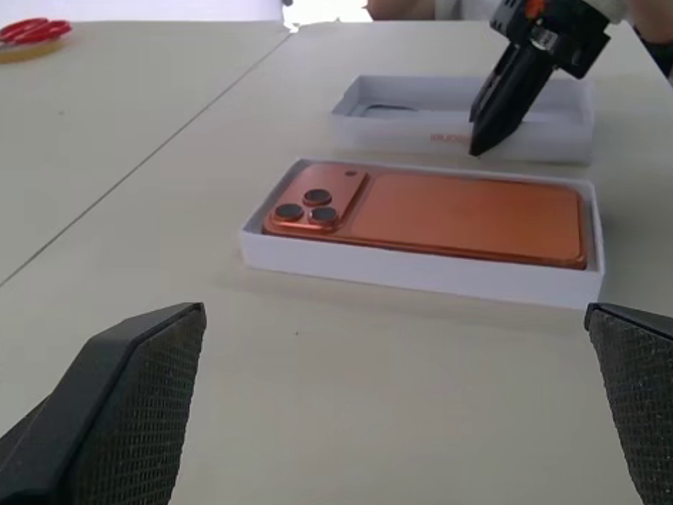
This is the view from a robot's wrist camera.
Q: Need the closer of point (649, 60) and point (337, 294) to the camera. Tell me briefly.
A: Point (337, 294) is closest.
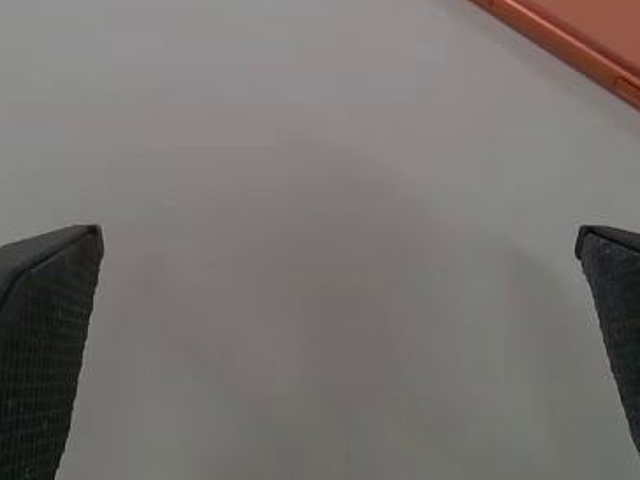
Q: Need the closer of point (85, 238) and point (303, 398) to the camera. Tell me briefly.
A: Point (85, 238) is closest.
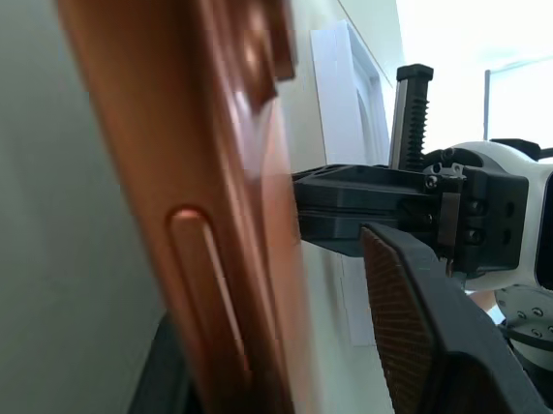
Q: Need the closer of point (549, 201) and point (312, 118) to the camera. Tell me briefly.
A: Point (549, 201) is closest.
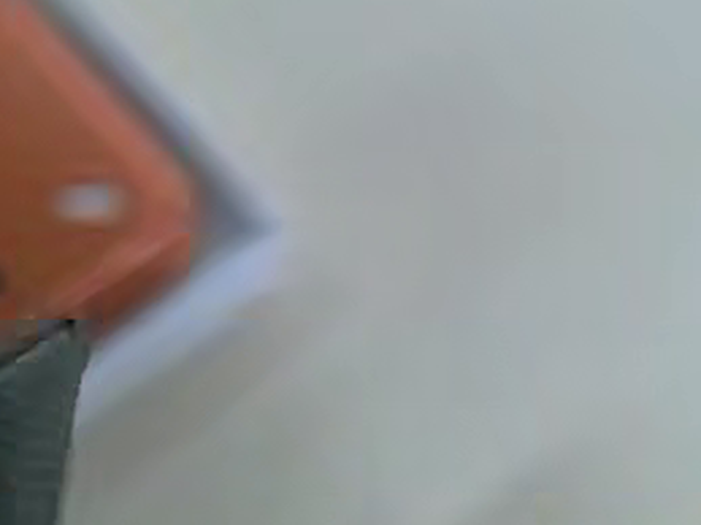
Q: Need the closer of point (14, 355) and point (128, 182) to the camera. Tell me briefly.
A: Point (14, 355) is closest.
